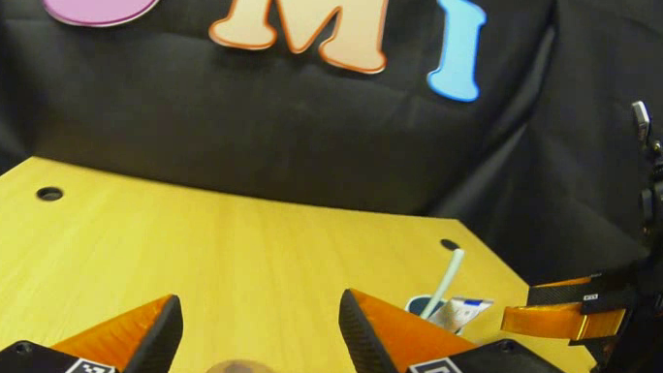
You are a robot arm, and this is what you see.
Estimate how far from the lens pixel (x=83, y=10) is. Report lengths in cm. It's 31.5 centimetres away.
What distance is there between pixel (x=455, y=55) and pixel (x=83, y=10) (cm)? I'd say 74.6 centimetres.
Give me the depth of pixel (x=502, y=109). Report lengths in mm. Depth: 710 millimetres.
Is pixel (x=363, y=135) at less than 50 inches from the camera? yes
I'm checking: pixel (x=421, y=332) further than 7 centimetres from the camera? yes
